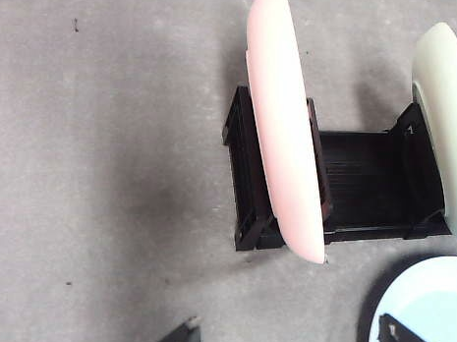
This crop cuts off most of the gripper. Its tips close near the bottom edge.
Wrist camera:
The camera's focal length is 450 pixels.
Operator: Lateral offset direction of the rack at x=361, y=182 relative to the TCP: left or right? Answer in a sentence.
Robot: From the hand's current position, the rack at x=361, y=182 is to the right.
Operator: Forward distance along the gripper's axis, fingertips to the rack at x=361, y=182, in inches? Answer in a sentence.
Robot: Only counting the approach direction, the rack at x=361, y=182 is forward of the fingertip plane by 13.1 in.
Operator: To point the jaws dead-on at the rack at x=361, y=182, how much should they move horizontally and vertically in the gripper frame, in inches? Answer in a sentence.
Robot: It's 2.8 in right and 1.9 in down in the gripper's frame.
